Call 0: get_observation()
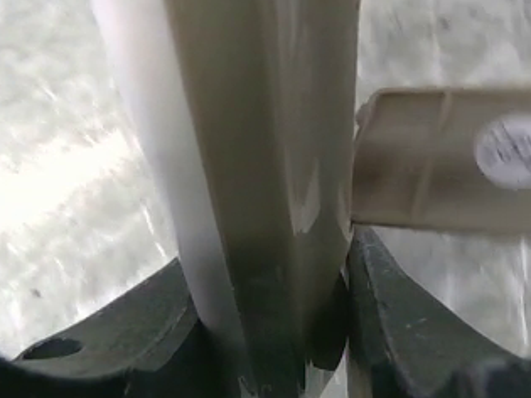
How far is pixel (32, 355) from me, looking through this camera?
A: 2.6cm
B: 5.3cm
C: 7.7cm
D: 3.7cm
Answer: C
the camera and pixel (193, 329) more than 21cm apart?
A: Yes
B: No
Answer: B
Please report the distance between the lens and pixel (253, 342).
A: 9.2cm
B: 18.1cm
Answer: A
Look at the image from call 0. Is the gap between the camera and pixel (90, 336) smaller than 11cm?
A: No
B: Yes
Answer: B
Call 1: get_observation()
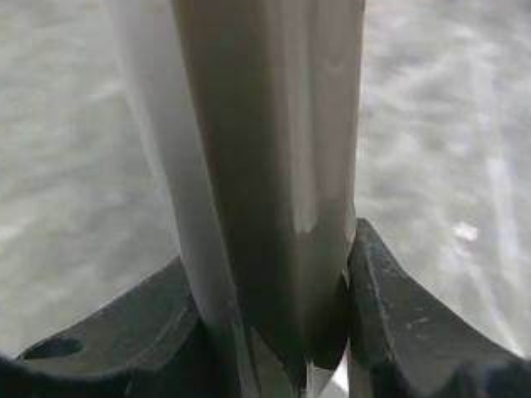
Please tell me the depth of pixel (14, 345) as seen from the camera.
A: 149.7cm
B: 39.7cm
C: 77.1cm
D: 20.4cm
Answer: D
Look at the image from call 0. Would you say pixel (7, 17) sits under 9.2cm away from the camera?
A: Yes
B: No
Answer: B
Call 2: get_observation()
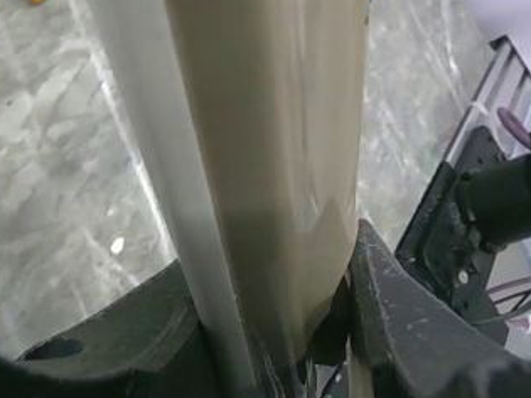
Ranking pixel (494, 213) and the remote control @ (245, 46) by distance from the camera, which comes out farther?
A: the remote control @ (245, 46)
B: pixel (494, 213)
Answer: B
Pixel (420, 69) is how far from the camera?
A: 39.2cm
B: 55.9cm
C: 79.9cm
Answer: B
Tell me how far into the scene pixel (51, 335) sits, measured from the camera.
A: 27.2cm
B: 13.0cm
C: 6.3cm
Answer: A
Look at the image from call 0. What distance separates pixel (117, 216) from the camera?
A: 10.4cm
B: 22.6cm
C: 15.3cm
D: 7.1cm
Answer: B
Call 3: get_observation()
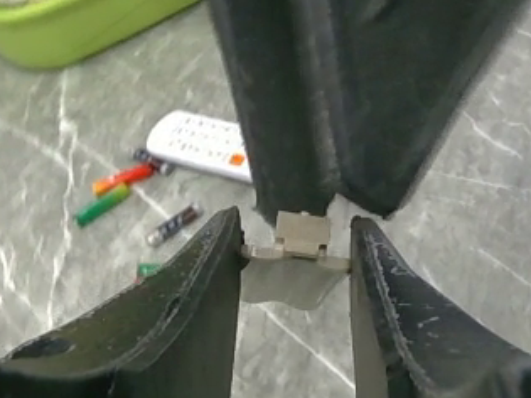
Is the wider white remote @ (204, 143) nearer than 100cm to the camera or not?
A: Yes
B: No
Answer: A
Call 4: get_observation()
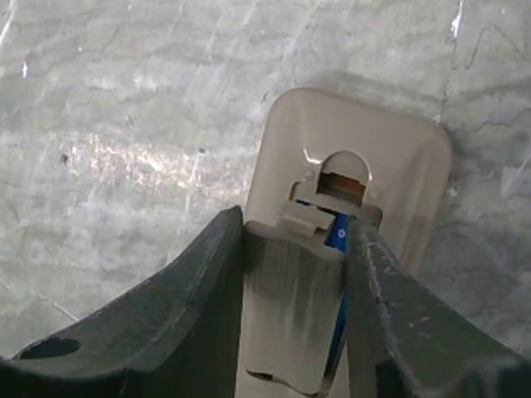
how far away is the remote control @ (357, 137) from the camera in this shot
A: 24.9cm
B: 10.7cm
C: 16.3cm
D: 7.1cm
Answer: C
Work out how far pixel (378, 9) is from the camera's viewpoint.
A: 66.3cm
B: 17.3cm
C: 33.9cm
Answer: B
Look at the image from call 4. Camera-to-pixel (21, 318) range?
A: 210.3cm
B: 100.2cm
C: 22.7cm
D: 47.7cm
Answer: C
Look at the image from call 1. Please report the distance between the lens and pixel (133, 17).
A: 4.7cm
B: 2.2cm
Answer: A
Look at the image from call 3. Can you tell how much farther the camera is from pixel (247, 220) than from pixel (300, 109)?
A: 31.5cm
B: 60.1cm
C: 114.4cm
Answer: A
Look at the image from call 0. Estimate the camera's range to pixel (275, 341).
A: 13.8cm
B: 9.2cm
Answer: B
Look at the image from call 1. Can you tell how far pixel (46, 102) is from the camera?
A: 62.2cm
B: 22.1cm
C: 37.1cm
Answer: B
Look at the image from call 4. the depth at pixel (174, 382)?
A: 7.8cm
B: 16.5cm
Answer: A
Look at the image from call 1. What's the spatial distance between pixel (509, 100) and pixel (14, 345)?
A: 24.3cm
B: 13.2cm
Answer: A
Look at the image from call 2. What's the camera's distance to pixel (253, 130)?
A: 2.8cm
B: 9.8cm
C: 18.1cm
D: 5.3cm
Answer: D
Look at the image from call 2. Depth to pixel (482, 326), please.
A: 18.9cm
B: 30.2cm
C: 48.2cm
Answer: C
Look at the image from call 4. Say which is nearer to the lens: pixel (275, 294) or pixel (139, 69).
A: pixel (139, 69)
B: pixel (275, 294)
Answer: B
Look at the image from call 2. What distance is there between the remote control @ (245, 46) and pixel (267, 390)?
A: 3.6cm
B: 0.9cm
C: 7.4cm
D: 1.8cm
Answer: C
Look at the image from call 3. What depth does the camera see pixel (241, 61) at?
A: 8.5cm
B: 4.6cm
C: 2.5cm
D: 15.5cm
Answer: D
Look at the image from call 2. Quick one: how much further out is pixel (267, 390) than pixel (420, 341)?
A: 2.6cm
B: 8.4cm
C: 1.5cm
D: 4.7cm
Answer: A
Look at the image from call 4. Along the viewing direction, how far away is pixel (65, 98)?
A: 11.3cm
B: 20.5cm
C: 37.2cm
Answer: B
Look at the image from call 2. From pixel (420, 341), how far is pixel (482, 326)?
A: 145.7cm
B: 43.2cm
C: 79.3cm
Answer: B
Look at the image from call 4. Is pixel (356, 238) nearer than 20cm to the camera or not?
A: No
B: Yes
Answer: B
